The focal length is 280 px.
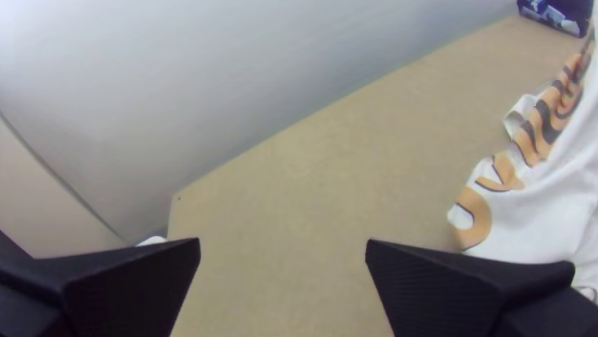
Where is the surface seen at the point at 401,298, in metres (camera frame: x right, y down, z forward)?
(0.032, 0.040, 0.076)

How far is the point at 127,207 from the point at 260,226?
0.574 m

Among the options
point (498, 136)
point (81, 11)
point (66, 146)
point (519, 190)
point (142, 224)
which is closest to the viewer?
point (519, 190)

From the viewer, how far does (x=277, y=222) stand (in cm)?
39.1

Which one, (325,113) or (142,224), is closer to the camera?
(325,113)

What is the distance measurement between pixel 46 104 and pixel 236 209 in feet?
1.975

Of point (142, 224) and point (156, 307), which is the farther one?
point (142, 224)

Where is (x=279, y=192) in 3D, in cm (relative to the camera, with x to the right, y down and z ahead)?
(-2.9, 3.8, 43.3)

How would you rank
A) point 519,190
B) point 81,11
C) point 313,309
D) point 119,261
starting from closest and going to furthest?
point 119,261
point 519,190
point 313,309
point 81,11

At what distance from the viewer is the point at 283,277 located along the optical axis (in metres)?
0.321

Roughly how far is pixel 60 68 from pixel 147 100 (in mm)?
259

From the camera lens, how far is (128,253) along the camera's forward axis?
6.6cm

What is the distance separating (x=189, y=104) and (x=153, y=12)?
23.3cm

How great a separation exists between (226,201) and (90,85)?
17.74 inches

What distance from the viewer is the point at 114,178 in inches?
26.34

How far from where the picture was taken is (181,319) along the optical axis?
1.085ft

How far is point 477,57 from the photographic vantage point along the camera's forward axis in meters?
0.447

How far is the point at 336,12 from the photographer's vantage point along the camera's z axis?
559 millimetres

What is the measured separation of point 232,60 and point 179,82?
131mm

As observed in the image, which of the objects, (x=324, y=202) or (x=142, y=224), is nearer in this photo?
(x=324, y=202)

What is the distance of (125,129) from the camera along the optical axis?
60.2 centimetres

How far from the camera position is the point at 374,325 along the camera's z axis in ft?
0.769

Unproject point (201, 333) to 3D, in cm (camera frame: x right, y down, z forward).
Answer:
(-12.3, 21.3, 30.3)
